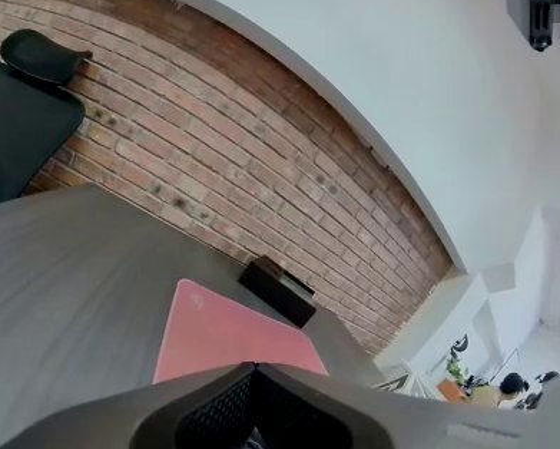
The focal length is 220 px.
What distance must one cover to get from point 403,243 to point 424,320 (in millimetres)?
605

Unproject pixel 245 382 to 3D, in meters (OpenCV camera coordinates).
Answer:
(-0.014, 0.070, 0.080)

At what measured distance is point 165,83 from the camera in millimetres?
593

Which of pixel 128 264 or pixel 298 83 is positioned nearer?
pixel 128 264

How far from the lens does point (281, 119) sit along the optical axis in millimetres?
735

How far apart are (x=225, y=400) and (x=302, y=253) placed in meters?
0.828

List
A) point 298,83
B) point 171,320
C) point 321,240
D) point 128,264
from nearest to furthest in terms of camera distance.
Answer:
point 171,320, point 128,264, point 298,83, point 321,240

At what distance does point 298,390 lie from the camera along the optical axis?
0.225ft

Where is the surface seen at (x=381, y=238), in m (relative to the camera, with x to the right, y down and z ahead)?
(0.483, 0.058, 0.994)

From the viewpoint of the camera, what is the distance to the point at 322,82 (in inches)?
25.18

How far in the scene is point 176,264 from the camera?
18.90 inches

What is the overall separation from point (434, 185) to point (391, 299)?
2.149 feet

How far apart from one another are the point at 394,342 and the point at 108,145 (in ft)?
5.952

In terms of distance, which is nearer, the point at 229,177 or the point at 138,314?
the point at 138,314

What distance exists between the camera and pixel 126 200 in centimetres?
63.0

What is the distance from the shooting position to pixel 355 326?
1.103 metres

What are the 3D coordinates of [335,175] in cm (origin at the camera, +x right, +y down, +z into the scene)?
(21.8, -19.1, 84.6)

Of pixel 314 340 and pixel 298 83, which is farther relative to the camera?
pixel 298 83

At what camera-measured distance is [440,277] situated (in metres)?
1.245

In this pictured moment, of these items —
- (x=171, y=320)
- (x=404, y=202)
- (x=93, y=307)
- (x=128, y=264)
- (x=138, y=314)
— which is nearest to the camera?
(x=93, y=307)

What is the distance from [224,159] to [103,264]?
20.14 inches

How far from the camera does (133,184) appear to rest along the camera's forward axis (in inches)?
24.74

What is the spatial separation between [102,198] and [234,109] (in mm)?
501
